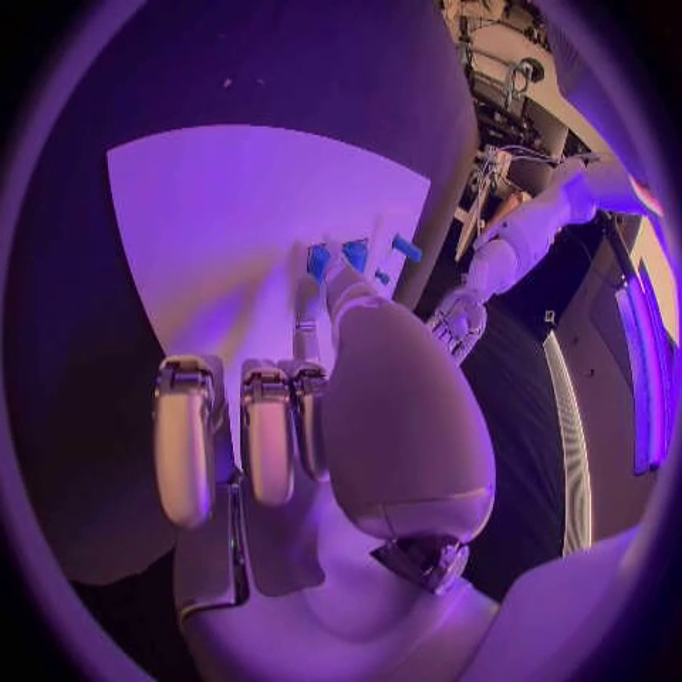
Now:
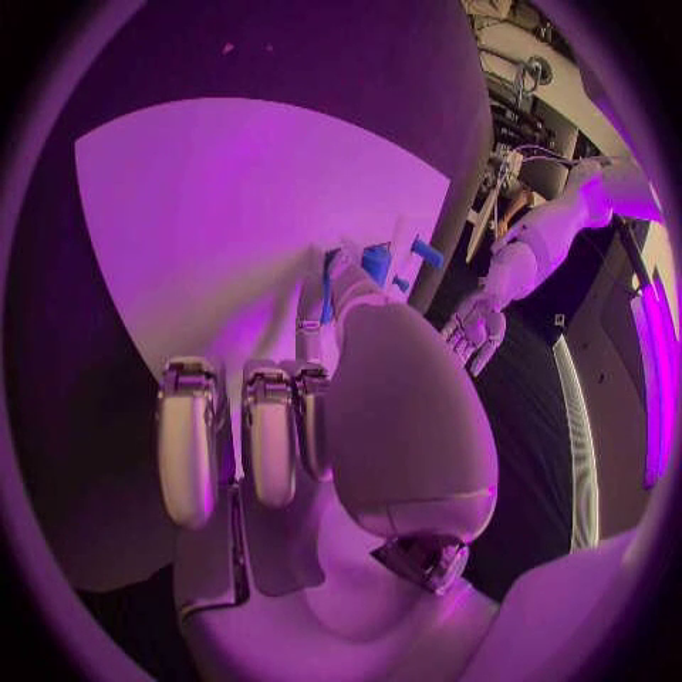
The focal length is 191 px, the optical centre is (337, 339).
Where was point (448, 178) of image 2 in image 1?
[428, 180]
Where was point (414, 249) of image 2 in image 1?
[394, 246]
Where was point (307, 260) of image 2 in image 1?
[297, 256]
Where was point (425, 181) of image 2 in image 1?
[405, 184]
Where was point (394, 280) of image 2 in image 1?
[376, 274]
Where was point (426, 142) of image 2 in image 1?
[406, 149]
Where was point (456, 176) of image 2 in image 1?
[437, 178]
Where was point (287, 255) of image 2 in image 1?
[280, 251]
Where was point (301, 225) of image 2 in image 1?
[292, 226]
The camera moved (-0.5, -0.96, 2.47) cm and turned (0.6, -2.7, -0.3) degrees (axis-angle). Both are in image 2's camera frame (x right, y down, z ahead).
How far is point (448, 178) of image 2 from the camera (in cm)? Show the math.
Match in image 1: (428, 180)
Lens distortion: too large to triangulate
Estimated depth ~ 24.4 cm
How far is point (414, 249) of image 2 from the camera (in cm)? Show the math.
Match in image 1: (394, 246)
Lens distortion: too large to triangulate
Estimated depth ~ 23.7 cm
